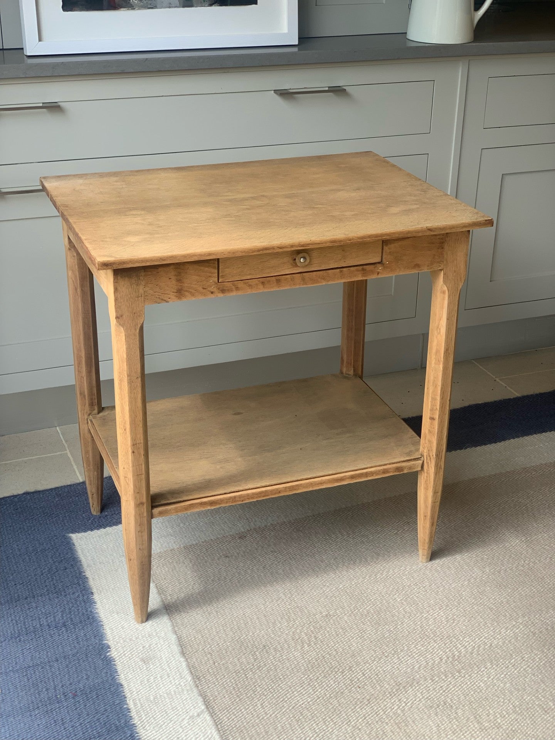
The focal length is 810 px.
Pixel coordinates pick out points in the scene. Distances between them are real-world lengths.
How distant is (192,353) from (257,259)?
0.97 metres

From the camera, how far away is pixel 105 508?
1987mm

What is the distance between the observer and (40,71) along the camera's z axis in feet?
6.27

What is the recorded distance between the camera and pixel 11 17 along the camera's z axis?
2.20 meters

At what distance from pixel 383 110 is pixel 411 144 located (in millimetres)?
134

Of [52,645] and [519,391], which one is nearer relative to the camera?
[52,645]

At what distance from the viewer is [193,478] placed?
1.59m

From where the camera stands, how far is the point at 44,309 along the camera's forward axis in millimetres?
2148

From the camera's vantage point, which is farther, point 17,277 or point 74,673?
point 17,277

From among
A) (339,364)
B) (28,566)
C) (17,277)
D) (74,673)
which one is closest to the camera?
(74,673)

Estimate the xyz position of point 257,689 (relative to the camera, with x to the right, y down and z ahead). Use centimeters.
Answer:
(-4, 57, 144)

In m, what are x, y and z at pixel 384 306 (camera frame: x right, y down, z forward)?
(0.33, -0.20, 2.49)

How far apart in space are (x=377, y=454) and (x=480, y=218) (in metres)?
0.52

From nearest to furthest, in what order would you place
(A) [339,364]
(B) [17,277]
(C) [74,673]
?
(C) [74,673] → (B) [17,277] → (A) [339,364]

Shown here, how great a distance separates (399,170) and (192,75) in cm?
65

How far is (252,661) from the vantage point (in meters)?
1.51

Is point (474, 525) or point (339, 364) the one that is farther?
point (339, 364)

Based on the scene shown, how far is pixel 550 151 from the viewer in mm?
2486

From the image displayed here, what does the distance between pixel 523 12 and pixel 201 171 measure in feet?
6.06

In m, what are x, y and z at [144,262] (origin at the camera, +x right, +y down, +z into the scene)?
(-0.21, -0.17, 1.28)

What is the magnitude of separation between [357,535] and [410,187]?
0.79 m

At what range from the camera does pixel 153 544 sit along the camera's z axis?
185 centimetres

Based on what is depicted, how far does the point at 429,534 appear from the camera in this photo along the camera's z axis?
1754 millimetres
